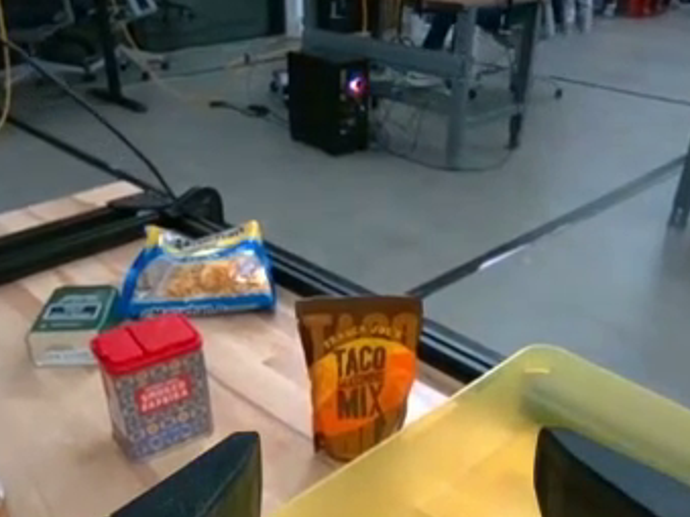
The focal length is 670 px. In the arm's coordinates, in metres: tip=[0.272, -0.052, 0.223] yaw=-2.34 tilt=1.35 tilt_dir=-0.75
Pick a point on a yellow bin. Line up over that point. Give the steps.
Yellow bin: pixel (518, 503)
Where the gripper would land: below the picture
Gap right in the picture ≈ 0.085 m
Gap up in the picture ≈ 0.223 m
Picture right, in the arm's axes = (cos(yaw), sin(yaw)) = (cos(-2.34), sin(-2.34)) = (-0.696, -0.718)
Picture up, in the arm's axes = (-sin(yaw), cos(yaw)) = (0.718, -0.696)
Move = gap right × picture right + gap up × picture up = 0.085 × (-0.696, -0.718) + 0.223 × (0.718, -0.696) = (0.101, -0.216) m
New position = tip + move = (0.272, -0.052) + (0.101, -0.216) = (0.373, -0.268) m
Distance to move = √(0.101² + (-0.216)²) = 0.238 m
Lined up before moving (within 0.02 m)? 0.238 ≥ 0.02, so no
